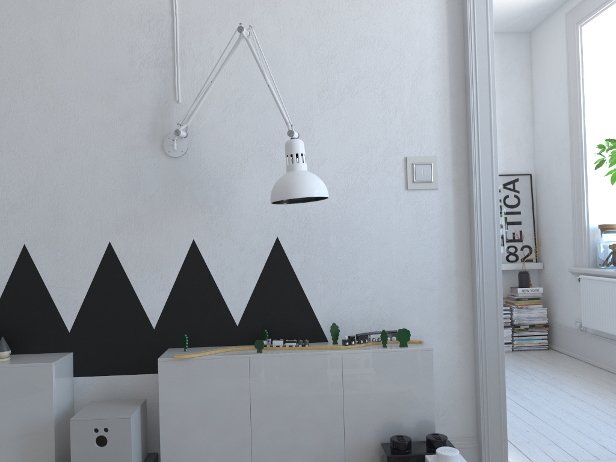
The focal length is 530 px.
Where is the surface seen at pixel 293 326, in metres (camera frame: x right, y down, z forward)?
(-0.06, 0.35, 2.05)

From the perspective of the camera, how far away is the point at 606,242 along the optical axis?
399cm

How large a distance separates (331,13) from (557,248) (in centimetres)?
344

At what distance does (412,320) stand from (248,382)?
0.68m

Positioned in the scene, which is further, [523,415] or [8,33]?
[523,415]

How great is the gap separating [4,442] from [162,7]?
167 centimetres

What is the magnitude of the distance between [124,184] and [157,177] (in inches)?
5.0

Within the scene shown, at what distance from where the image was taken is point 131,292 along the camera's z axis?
6.64 feet

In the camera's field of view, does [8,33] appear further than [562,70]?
No

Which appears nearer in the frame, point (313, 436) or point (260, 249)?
point (313, 436)

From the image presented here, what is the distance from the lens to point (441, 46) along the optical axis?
2.10 meters

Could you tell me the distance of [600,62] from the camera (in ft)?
13.8

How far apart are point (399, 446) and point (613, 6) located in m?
3.64

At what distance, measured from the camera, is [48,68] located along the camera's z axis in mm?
2018

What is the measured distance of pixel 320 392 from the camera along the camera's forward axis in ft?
6.17

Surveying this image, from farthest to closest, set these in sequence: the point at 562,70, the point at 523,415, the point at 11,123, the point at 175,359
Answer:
the point at 562,70 → the point at 523,415 → the point at 11,123 → the point at 175,359

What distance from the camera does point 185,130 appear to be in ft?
6.62

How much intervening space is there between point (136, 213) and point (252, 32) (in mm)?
828

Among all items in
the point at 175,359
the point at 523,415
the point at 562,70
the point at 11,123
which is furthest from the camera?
the point at 562,70

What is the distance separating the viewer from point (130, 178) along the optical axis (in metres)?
2.03

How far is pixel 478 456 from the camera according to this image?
2.06 meters

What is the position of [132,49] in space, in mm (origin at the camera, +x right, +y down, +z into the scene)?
(-669, -711, 2036)

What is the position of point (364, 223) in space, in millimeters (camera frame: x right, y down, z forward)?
(221, -46, 2074)
